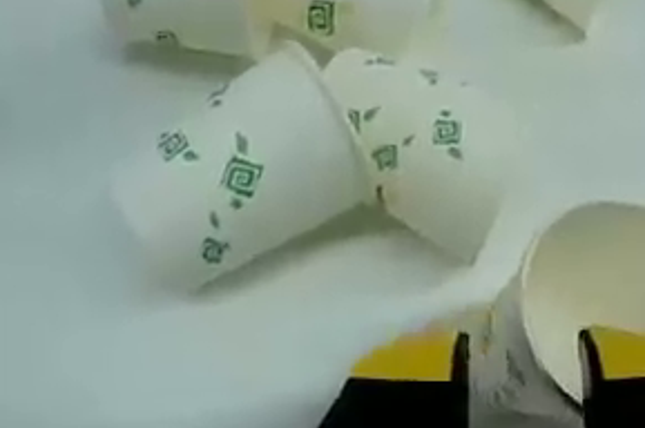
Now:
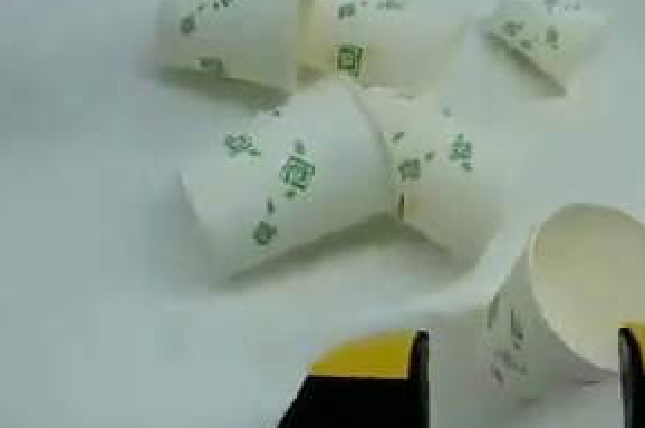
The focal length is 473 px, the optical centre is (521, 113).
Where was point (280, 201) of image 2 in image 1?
[225, 213]
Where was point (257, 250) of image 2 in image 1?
[207, 268]
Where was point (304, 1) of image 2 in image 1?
out of view
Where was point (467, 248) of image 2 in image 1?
[461, 244]
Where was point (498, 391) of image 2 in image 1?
[502, 412]
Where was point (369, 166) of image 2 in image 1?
[335, 156]
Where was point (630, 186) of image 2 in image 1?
out of view
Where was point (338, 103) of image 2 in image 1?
[293, 82]
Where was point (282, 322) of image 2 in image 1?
[251, 337]
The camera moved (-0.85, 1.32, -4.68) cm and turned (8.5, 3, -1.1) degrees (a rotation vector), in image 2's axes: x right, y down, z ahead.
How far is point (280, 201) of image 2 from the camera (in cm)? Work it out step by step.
Same point in image 1: (225, 213)
Lens distortion: too large to triangulate
Depth ≈ 16.0 cm
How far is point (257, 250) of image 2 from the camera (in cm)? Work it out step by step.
Same point in image 1: (207, 268)
Lens distortion: too large to triangulate
Depth ≈ 15.6 cm
